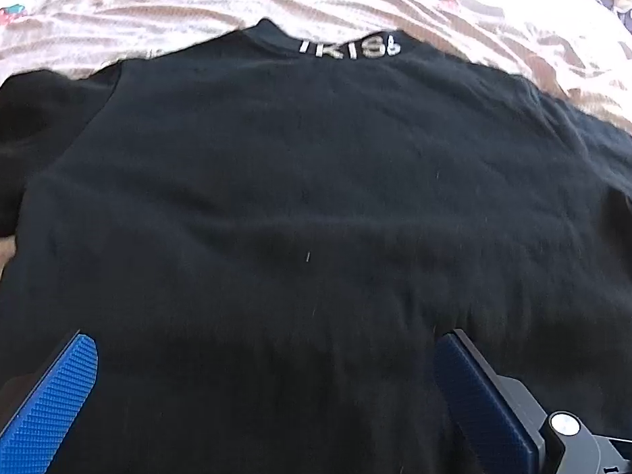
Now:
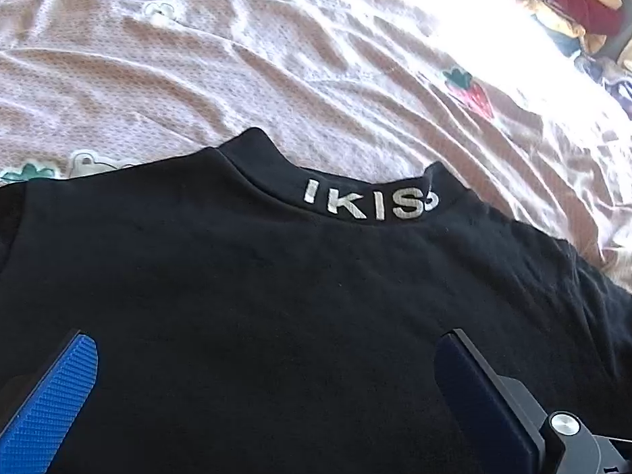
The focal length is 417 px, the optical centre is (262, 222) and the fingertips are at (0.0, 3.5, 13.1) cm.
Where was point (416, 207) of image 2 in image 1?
[379, 49]
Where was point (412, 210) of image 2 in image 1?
[376, 51]
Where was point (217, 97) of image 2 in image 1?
[241, 15]
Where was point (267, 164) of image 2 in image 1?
[273, 35]
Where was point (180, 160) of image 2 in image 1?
[218, 37]
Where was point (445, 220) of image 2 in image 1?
[405, 57]
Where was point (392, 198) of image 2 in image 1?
[361, 45]
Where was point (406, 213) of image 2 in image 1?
[372, 53]
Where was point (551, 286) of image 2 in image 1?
[507, 97]
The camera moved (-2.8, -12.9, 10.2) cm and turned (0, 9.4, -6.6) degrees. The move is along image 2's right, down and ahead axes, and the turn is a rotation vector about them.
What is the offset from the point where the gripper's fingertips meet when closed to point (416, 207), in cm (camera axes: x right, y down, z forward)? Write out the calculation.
Same point in image 1: (379, 49)
Lens distortion: too large to triangulate
Depth ≈ 23.5 cm
Right of the camera ≈ 9.1 cm
Down from the camera ≈ -0.9 cm
From the fingertips = (right, down, depth) - fingertips = (9.1, -0.9, 23.5) - (0.0, 3.5, 13.1) = (9.1, -4.4, 10.4) cm
Between the fingers? no
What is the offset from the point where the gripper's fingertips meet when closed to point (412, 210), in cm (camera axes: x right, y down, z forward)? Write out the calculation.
Same point in image 1: (376, 51)
Lens distortion: too large to triangulate
Depth ≈ 23.4 cm
Right of the camera ≈ 8.8 cm
Down from the camera ≈ -0.7 cm
From the fingertips = (right, down, depth) - fingertips = (8.8, -0.7, 23.4) - (0.0, 3.5, 13.1) = (8.8, -4.2, 10.3) cm
Between the fingers? no
